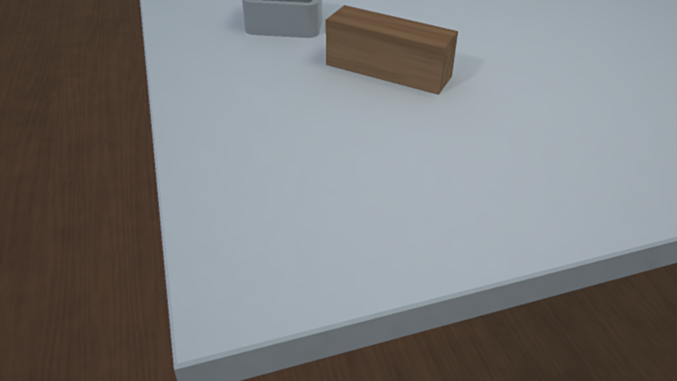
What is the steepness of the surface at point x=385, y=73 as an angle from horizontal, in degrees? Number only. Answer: 90
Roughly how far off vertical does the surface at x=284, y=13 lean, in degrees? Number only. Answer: 0
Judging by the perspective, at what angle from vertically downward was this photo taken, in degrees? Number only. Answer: 50
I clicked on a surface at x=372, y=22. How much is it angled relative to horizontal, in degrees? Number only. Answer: 0
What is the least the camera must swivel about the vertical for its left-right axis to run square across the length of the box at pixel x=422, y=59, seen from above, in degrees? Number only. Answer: 63
